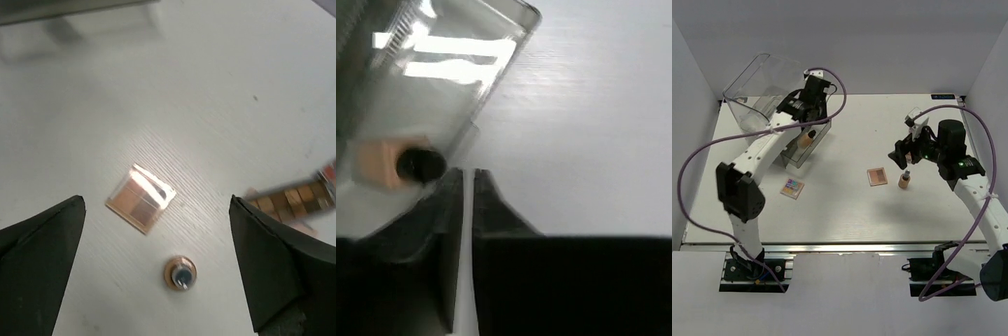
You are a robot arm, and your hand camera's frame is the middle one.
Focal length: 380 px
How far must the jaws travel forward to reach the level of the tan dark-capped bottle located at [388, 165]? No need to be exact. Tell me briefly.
It's 5 centimetres.

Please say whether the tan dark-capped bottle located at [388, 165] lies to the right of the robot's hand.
No.

